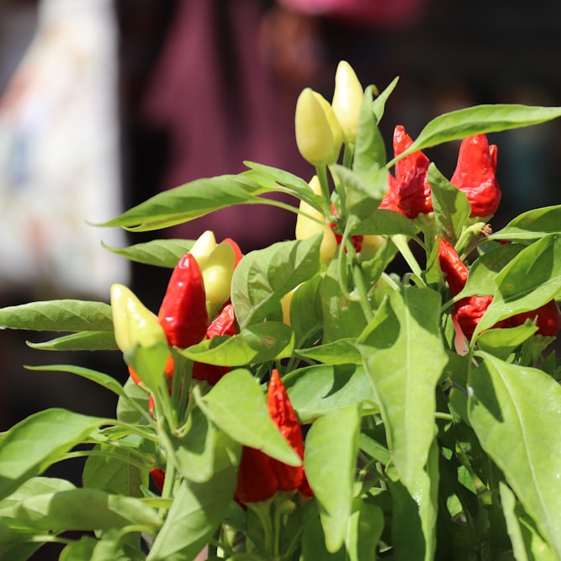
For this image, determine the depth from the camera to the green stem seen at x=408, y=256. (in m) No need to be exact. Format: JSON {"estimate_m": 0.48}
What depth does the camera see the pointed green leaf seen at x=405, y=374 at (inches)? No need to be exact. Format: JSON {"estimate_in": 16}
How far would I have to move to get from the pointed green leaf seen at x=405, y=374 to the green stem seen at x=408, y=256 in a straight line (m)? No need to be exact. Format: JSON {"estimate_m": 0.08}
